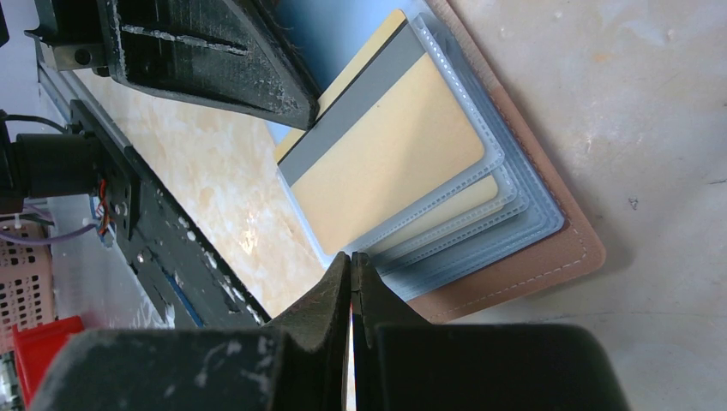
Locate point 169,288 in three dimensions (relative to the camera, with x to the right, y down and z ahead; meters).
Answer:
(-0.165, 0.068, 0.313)

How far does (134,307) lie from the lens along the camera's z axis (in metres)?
0.392

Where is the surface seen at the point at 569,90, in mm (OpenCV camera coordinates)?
(57, -33, 102)

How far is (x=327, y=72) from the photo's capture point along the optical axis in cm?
15.7

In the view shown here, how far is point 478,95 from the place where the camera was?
109 millimetres

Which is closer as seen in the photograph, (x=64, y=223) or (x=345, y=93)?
(x=345, y=93)

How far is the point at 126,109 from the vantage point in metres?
0.338

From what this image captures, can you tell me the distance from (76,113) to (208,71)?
1.236ft

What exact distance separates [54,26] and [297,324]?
0.149 meters

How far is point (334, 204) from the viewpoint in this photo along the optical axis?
14.9 centimetres

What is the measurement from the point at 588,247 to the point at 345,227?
8.4 centimetres

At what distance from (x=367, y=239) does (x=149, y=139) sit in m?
0.259

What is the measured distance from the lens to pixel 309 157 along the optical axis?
0.152 m

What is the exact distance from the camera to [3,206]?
0.322m

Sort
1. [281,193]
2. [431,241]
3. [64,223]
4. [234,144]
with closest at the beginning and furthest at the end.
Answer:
[431,241] < [281,193] < [234,144] < [64,223]

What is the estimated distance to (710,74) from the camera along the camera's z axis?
0.084 metres

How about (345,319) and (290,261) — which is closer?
(345,319)

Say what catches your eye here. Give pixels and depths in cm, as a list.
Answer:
- gold-tan credit card (394, 163): 12.6 cm
